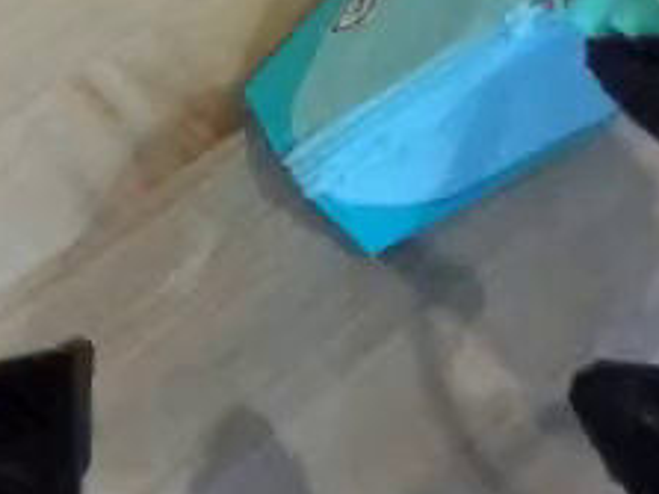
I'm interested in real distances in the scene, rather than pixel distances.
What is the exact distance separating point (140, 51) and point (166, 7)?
2.1 centimetres

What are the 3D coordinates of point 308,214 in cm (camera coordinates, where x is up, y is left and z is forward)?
(1.1, 0.8, 39.0)

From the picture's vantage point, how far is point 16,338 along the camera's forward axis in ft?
1.07

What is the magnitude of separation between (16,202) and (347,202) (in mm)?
109

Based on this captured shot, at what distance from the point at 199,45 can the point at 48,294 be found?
0.11 metres

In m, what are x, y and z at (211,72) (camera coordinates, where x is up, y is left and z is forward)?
(0.062, 0.042, 0.386)

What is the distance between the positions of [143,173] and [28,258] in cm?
5.2

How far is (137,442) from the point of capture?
338 mm

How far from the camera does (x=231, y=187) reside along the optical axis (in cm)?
37.8

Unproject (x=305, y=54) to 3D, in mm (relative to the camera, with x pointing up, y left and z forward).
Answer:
(65, 9, 375)

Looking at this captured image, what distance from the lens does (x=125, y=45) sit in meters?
0.37

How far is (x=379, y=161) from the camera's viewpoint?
35.3 centimetres

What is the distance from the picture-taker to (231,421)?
1.168ft

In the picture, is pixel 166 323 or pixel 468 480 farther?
pixel 468 480

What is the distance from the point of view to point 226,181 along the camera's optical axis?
0.38 m

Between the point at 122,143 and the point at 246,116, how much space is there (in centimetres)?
4.9

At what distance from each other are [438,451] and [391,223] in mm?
82

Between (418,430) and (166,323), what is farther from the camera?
(418,430)

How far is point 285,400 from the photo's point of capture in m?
0.37

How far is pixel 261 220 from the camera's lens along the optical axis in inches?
14.97
